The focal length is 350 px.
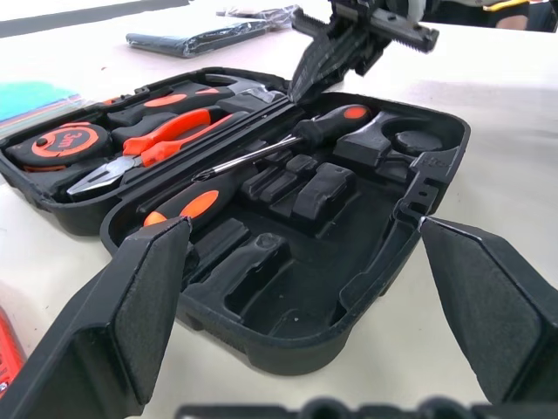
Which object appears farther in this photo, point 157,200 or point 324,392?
point 157,200

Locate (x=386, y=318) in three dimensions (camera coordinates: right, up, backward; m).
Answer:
(0.049, -0.048, -0.155)

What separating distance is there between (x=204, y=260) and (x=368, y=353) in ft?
0.284

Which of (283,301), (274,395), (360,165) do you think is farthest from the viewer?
(360,165)

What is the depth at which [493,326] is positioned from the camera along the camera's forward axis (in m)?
0.069

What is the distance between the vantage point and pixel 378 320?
0.154 m

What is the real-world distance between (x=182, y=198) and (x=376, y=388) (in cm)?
13.6

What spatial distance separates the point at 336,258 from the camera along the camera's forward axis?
18.0cm

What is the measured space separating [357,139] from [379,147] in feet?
0.059

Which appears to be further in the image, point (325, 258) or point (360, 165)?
point (360, 165)

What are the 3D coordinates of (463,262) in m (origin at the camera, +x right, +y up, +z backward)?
(0.044, -0.012, -0.081)

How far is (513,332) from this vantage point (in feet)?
0.210

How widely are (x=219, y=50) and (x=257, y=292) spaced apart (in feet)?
1.698

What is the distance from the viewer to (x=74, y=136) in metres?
0.256

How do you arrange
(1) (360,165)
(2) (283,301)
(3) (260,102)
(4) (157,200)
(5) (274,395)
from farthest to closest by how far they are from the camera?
(3) (260,102) > (1) (360,165) > (4) (157,200) > (2) (283,301) > (5) (274,395)

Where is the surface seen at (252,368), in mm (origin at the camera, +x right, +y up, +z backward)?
(-11, -63, -138)

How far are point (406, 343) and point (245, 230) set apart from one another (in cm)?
9.6

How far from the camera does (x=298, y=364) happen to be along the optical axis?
5.08 inches

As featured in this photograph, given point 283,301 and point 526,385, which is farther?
point 283,301

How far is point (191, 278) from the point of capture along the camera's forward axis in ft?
0.526

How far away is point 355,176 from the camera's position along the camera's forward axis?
219 mm

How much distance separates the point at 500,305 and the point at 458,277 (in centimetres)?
1.6

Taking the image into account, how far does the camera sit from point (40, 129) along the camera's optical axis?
0.266m
